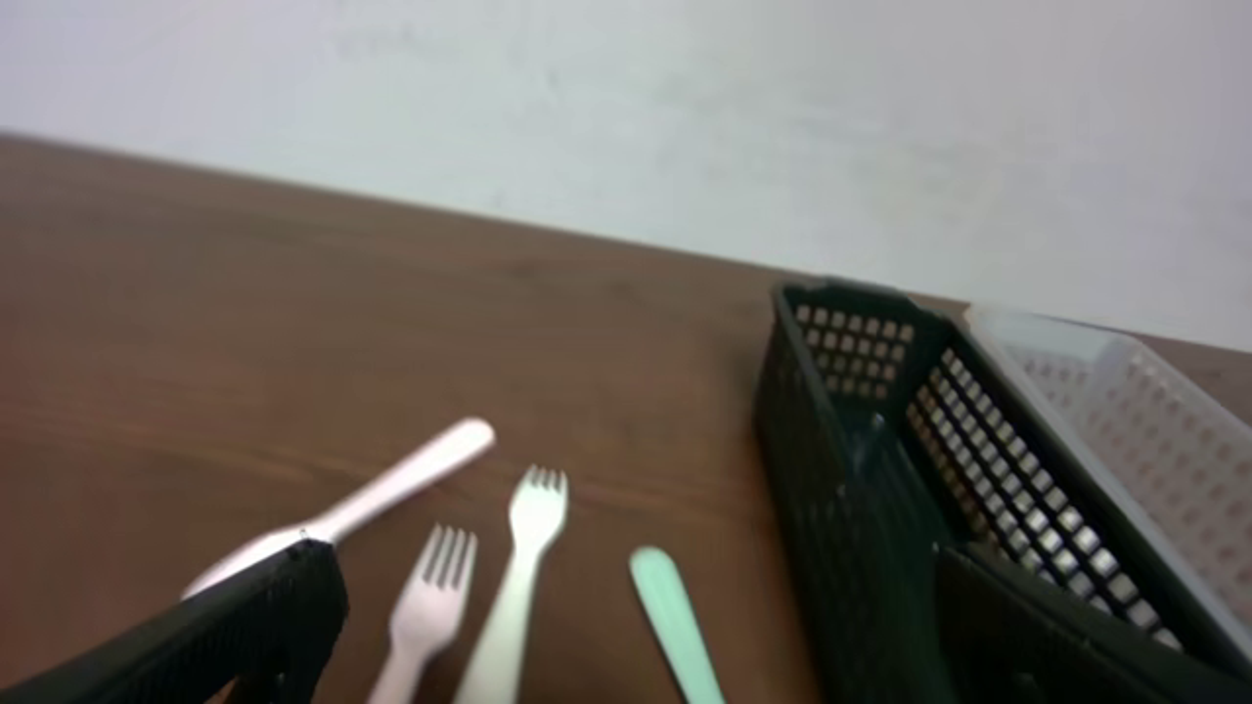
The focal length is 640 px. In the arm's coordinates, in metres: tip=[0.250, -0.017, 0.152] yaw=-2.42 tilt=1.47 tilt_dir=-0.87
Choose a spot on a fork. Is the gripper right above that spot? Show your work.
Fork: at (427, 613)
Spot straight below the gripper: below the picture
Offset right in the picture ~ -0.047 m
Offset up in the picture ~ 0.099 m
Picture right, in the arm's axes = (cos(yaw), sin(yaw)) = (cos(-2.42), sin(-2.42)) = (-0.751, -0.661)
Picture up, in the arm's axes = (-sin(yaw), cos(yaw)) = (0.661, -0.751)
Move = offset right * picture right + offset up * picture up = -0.047 * (-0.751, -0.661) + 0.099 * (0.661, -0.751) = (0.101, -0.043) m
Target = tip + move = (0.250, -0.017) + (0.101, -0.043) = (0.351, -0.060) m
Distance to move = sqrt(0.101**2 + (-0.043)**2) = 0.110 m
Lined up (within 0.02 m)? 0.110 >= 0.02, so no
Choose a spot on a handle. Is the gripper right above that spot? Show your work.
Handle: at (466, 439)
Spot straight below the gripper: below the picture
Offset right in the picture ~ -0.055 m
Offset up in the picture ~ 0.204 m
Picture right, in the arm's axes = (cos(yaw), sin(yaw)) = (cos(-2.42), sin(-2.42)) = (-0.751, -0.661)
Picture up, in the arm's axes = (-sin(yaw), cos(yaw)) = (0.661, -0.751)
Move = offset right * picture right + offset up * picture up = -0.055 * (-0.751, -0.661) + 0.204 * (0.661, -0.751) = (0.176, -0.117) m
Target = tip + move = (0.250, -0.017) + (0.176, -0.117) = (0.426, -0.134) m
Distance to move = sqrt(0.176**2 + (-0.117)**2) = 0.211 m
Lined up (within 0.02 m)? 0.211 >= 0.02, so no
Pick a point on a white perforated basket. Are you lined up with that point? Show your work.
White perforated basket: at (1159, 442)
Spot straight below the gripper: below the picture
Offset right in the picture ~ 0.362 m
Offset up in the picture ~ 0.241 m
Picture right, in the arm's axes = (cos(yaw), sin(yaw)) = (cos(-2.42), sin(-2.42)) = (-0.751, -0.661)
Picture up, in the arm's axes = (-sin(yaw), cos(yaw)) = (0.661, -0.751)
Move = offset right * picture right + offset up * picture up = 0.362 * (-0.751, -0.661) + 0.241 * (0.661, -0.751) = (-0.113, -0.420) m
Target = tip + move = (0.250, -0.017) + (-0.113, -0.420) = (0.137, -0.437) m
Distance to move = sqrt((-0.113)**2 + (-0.420)**2) = 0.435 m
Lined up (within 0.02 m)? 0.435 >= 0.02, so no
